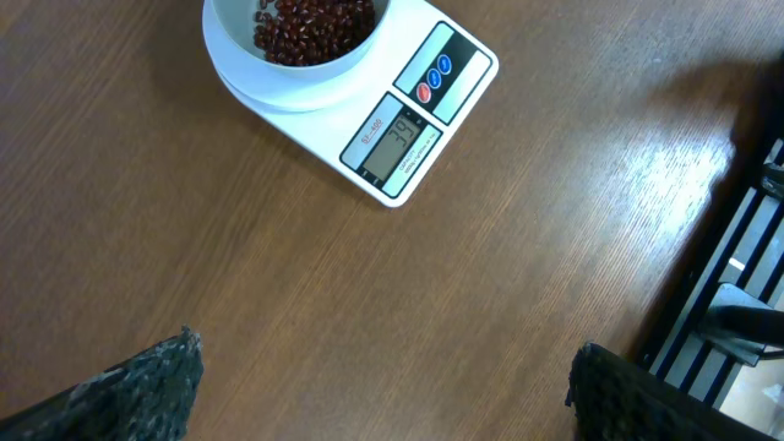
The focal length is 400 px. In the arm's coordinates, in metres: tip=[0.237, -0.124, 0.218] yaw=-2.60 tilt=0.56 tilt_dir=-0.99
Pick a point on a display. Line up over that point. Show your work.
Display: at (393, 146)
Spot straight below the gripper: (397, 291)
Error right in the picture ≈ -0.004 m
Error up in the picture ≈ 0.116 m
Picture right, in the arm's axes = (cos(yaw), sin(yaw)) = (cos(-2.60), sin(-2.60)) = (-0.857, -0.516)
Picture up, in the arm's axes = (-sin(yaw), cos(yaw)) = (0.516, -0.857)
Move = error right × picture right + error up × picture up = -0.004 × (-0.857, -0.516) + 0.116 × (0.516, -0.857) = (0.063, -0.097) m
Goal = tip + move = (0.237, -0.124) + (0.063, -0.097) = (0.300, -0.221) m
Distance to move = √(0.063² + (-0.097)²) = 0.116 m
Already lined up (within 0.02 m)? 0.116 ≥ 0.02, so no
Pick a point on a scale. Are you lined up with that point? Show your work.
Scale: at (374, 118)
Spot straight below the gripper: (397, 291)
Error right in the picture ≈ -0.019 m
Error up in the picture ≈ 0.137 m
Picture right, in the arm's axes = (cos(yaw), sin(yaw)) = (cos(-2.60), sin(-2.60)) = (-0.857, -0.516)
Picture up, in the arm's axes = (-sin(yaw), cos(yaw)) = (0.516, -0.857)
Move = error right × picture right + error up × picture up = -0.019 × (-0.857, -0.516) + 0.137 × (0.516, -0.857) = (0.087, -0.108) m
Goal = tip + move = (0.237, -0.124) + (0.087, -0.108) = (0.324, -0.232) m
Distance to move = √(0.087² + (-0.108)²) = 0.139 m
Lined up (within 0.02 m)? 0.139 ≥ 0.02, so no
